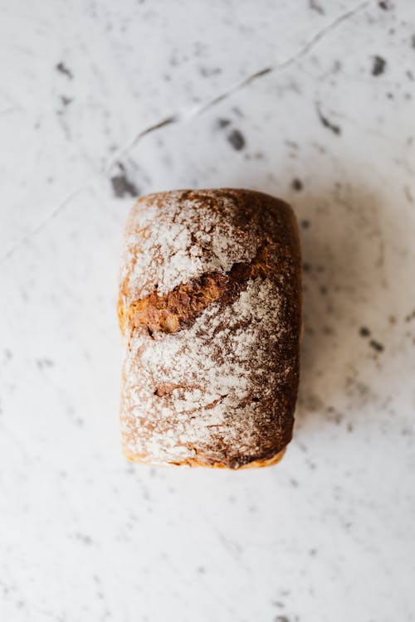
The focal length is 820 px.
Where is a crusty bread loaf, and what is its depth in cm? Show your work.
Pixel: (211, 328)
Endpoints: (206, 464), (213, 191)
Apparent span = √((213 - 206)² + (464 - 191)²) = 273 px
Real span ≈ 19.5 cm
Depth = focal length × real span / apparent span = 820 × 19.5 / 273 = 58.6 cm
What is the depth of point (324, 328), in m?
0.699
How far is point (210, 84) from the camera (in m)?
0.703
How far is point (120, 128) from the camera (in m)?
0.711
